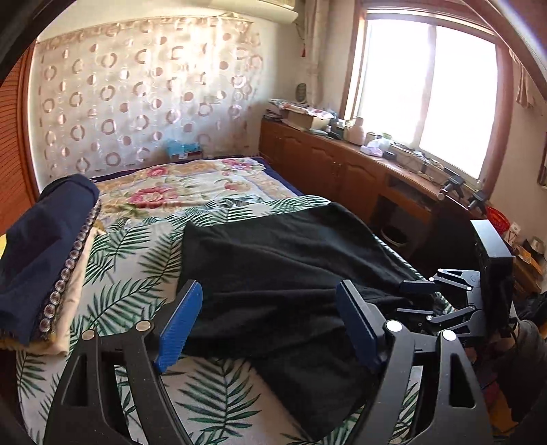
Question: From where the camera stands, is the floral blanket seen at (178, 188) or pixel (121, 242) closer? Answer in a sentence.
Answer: Pixel (121, 242) is closer to the camera.

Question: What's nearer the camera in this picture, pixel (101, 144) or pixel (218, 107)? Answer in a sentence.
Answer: Pixel (101, 144) is closer.

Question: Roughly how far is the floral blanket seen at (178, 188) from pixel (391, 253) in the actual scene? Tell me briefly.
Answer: approx 39.5 in

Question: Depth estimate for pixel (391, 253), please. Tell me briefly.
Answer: About 14.4 in.

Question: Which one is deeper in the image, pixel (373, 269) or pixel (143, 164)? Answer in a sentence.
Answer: Pixel (143, 164) is more distant.

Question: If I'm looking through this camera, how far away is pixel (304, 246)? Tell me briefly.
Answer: 13.2 in from the camera.

